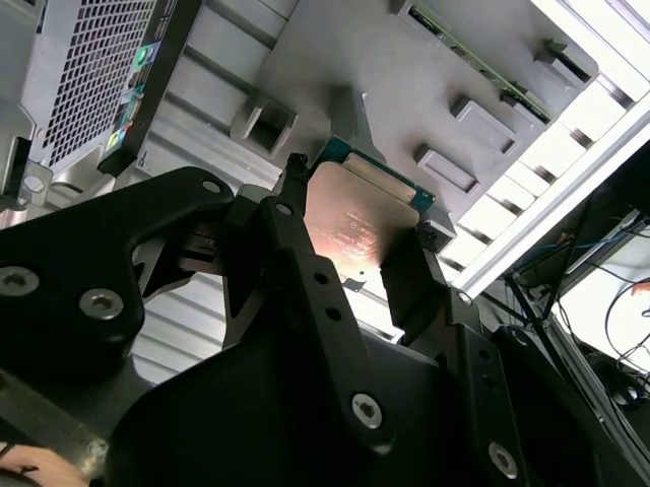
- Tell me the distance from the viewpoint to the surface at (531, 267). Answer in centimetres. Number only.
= 137.3
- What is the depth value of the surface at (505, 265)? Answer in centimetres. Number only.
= 41.4
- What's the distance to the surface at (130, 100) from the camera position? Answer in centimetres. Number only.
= 29.2
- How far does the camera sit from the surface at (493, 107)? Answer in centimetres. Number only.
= 32.1
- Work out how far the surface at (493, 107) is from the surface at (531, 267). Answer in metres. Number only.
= 1.217
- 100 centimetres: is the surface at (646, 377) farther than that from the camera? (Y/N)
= Y
